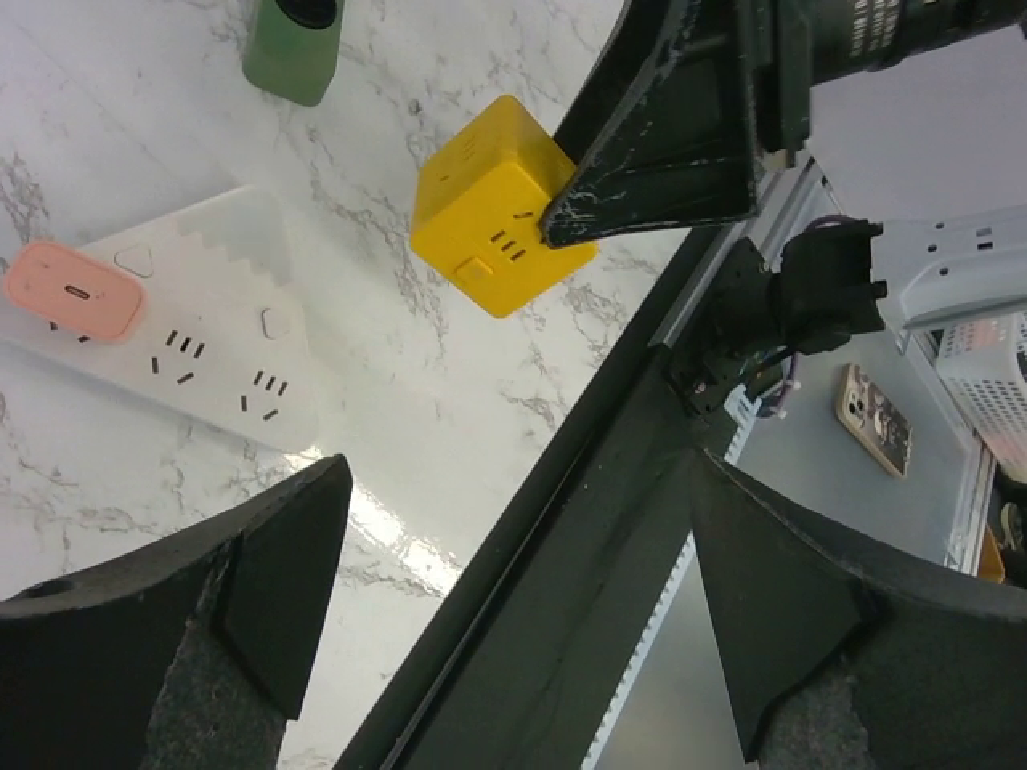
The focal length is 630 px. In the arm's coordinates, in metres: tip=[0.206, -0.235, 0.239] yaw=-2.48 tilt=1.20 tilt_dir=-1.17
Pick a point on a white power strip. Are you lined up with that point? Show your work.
White power strip: at (219, 353)
Spot straight below the gripper: (286, 507)
Gap right in the picture ≈ -0.046 m
Gap up in the picture ≈ 0.069 m
Picture right, in the arm's axes = (cos(yaw), sin(yaw)) = (cos(-2.48), sin(-2.48)) = (-0.789, -0.614)
Picture up, in the arm's axes = (-sin(yaw), cos(yaw)) = (0.614, -0.789)
Move = gap right × picture right + gap up × picture up = -0.046 × (-0.789, -0.614) + 0.069 × (0.614, -0.789) = (0.079, -0.026) m
New position = tip + move = (0.206, -0.235) + (0.079, -0.026) = (0.285, -0.261) m
Distance to move = √(0.079² + (-0.026)²) = 0.083 m
Lined up (within 0.02 m)? 0.083 ≥ 0.02, so no
